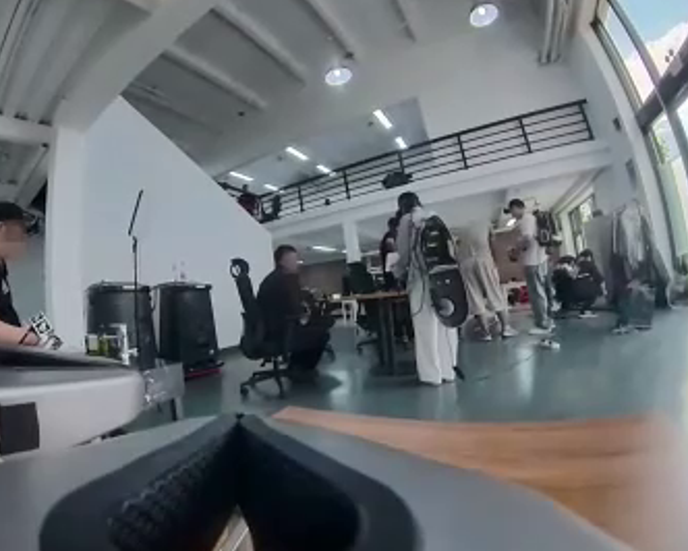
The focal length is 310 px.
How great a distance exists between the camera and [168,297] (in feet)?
9.724

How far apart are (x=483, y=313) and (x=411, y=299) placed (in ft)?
5.901

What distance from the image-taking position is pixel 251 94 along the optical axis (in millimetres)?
6668

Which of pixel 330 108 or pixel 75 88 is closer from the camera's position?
pixel 75 88

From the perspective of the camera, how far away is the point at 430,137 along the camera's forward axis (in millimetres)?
6363

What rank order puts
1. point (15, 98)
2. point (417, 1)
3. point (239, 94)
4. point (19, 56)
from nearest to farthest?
point (19, 56) → point (15, 98) → point (417, 1) → point (239, 94)

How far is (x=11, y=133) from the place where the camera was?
5.071 feet

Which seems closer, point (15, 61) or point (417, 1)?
point (15, 61)

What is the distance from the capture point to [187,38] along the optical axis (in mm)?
4692

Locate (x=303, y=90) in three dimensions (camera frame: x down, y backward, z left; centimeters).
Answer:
(-463.6, -708.2, 80.4)

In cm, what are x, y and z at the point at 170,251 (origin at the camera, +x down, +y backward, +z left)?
(-27.9, -330.6, 203.8)

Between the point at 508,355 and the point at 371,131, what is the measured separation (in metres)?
6.122

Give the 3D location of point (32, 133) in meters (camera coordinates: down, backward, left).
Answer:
(-1.313, -1.720, 2.715)

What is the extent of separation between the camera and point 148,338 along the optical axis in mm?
2420

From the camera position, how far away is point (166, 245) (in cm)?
326.4

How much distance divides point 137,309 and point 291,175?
21.612 feet

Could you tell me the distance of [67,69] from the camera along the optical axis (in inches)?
55.20

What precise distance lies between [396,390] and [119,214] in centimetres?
320.7

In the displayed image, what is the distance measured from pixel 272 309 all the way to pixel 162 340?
146.6 centimetres

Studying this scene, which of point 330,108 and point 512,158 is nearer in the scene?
point 512,158

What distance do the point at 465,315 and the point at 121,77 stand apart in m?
3.055

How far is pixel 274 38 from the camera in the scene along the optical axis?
549.9 centimetres

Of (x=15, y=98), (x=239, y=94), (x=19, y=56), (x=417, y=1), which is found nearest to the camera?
(x=19, y=56)
